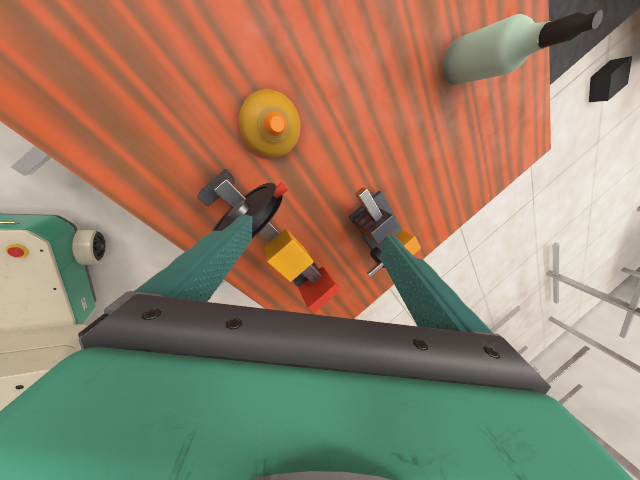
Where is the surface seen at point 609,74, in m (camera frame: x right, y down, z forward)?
(1.874, -1.072, 1.471)

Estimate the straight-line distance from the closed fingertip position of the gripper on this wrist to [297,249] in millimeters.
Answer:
102

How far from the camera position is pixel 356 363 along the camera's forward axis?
62 millimetres

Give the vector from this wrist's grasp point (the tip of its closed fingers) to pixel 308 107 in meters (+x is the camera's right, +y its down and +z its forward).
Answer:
(-0.016, -0.201, 0.139)

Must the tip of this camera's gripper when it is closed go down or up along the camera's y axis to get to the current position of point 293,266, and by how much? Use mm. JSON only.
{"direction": "down", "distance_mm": 39}

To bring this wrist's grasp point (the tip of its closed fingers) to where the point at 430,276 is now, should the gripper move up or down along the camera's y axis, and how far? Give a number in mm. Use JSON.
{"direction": "down", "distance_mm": 25}

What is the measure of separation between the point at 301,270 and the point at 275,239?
0.06m

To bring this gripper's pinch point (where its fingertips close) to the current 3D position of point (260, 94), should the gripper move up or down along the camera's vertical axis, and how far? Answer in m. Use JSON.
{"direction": "up", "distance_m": 0.193}

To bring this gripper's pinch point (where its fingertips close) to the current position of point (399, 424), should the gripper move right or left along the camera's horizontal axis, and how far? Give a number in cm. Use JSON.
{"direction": "right", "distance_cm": 1.8}

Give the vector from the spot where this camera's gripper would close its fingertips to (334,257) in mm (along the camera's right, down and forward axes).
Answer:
(32, 39, 272)

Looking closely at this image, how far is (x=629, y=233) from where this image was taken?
2.89 m

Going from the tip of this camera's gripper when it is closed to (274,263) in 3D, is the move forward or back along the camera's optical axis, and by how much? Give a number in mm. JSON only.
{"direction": "forward", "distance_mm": 93}

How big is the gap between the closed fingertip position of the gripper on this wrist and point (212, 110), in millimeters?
247

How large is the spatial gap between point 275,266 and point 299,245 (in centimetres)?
4.3

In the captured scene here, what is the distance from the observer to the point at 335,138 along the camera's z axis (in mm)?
381

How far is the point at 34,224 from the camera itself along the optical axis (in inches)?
28.39

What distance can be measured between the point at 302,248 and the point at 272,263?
0.05m

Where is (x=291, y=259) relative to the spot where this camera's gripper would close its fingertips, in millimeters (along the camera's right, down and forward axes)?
(-37, 28, 99)

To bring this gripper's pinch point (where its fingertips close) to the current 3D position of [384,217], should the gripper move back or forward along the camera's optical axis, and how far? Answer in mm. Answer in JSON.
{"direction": "forward", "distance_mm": 180}

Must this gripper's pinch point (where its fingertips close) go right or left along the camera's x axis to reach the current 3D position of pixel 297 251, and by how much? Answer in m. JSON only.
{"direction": "left", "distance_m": 0.029}
